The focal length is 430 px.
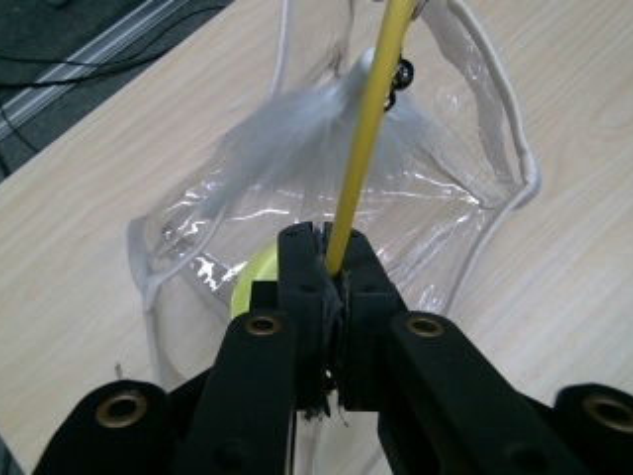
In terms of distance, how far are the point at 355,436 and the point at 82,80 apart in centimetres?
116.5

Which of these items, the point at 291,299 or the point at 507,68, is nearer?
the point at 291,299

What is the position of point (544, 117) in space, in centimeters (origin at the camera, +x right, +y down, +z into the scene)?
(21.6, -11.4, 42.6)

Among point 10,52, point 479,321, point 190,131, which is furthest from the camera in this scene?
point 10,52

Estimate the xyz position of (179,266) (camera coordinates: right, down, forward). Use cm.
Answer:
(-12.5, 2.6, 37.9)

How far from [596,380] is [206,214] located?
0.362m

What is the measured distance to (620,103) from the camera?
1.418 ft

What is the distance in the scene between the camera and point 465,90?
1.407 ft

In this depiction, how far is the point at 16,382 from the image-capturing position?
35.5 cm

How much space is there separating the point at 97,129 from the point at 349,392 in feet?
1.366

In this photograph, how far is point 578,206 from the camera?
0.407m

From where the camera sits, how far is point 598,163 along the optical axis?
41.8cm

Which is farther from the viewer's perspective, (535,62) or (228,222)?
(535,62)

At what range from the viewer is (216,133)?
412 millimetres

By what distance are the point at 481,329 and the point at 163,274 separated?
0.283 metres

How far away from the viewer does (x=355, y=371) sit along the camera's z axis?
3.35 inches

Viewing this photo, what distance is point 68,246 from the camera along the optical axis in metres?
0.382

